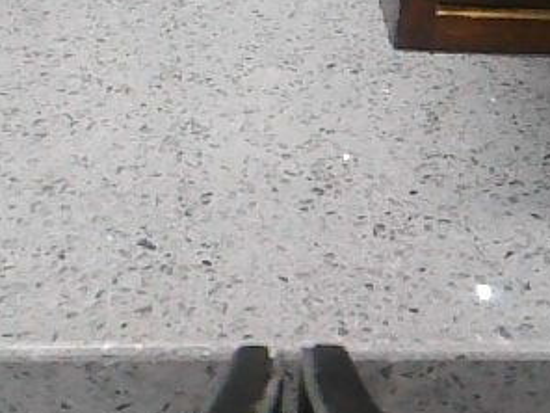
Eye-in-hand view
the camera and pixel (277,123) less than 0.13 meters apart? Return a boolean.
false
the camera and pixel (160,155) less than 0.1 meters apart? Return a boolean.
false
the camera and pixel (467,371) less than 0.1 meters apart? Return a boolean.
false
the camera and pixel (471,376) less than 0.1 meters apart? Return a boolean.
false
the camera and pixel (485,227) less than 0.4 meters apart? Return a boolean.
true
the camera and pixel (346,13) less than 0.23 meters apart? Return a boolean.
false
